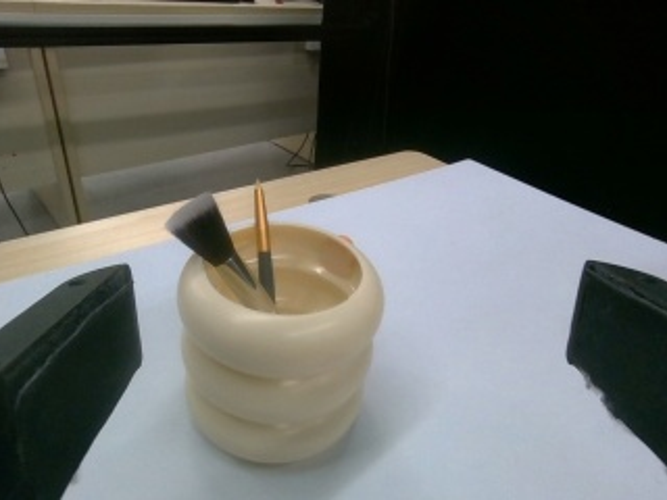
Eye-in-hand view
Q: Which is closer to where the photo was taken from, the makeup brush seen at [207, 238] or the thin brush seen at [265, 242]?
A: makeup brush
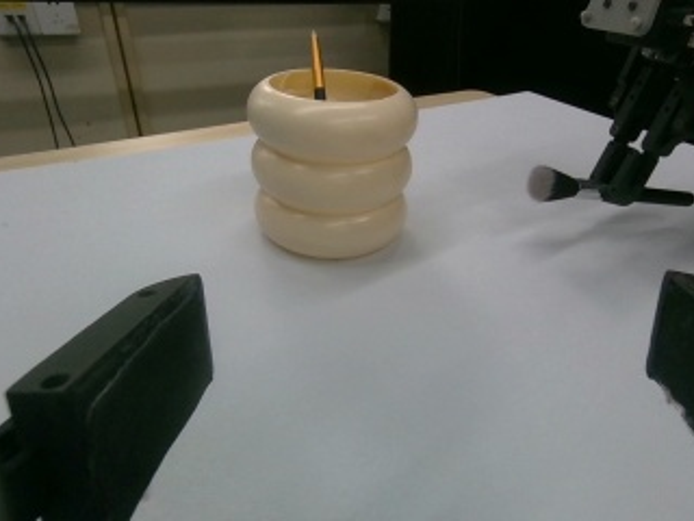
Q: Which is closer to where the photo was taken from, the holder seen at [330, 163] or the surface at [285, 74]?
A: holder seen at [330, 163]
